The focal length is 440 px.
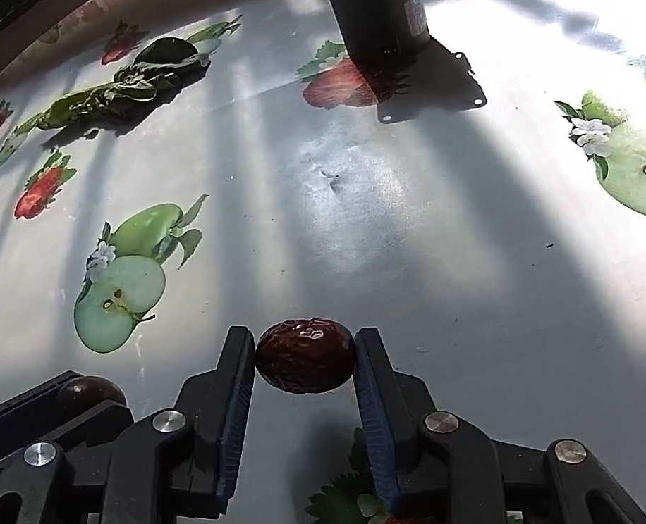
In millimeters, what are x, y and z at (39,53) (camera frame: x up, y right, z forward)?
(309, -429, 495)

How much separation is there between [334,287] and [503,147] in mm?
100

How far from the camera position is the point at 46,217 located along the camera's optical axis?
10.70 inches

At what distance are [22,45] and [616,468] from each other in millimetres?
1540

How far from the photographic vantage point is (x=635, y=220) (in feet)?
0.453

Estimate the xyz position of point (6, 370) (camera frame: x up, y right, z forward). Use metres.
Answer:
(-0.068, -0.182, 0.197)

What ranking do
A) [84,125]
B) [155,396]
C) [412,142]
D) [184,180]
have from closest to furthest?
[155,396]
[412,142]
[184,180]
[84,125]

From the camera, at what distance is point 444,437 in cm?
7.9

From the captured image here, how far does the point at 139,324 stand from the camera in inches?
7.43

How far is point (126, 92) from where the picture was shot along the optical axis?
30.4 cm

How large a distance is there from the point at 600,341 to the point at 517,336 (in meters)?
0.030

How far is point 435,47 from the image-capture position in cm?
24.3

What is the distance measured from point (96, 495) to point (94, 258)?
0.190m

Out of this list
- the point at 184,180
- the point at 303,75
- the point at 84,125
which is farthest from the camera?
the point at 84,125

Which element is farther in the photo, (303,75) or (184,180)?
(303,75)

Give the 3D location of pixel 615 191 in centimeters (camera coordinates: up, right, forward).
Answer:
(2.6, 12.2, 14.8)

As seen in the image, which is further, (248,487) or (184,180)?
(184,180)

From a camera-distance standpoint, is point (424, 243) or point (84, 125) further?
point (84, 125)

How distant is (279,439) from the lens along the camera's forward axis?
5.51 inches

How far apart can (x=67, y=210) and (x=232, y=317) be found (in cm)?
17.8

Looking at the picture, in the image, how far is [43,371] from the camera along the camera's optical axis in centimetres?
18.8

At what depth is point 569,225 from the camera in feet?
0.490
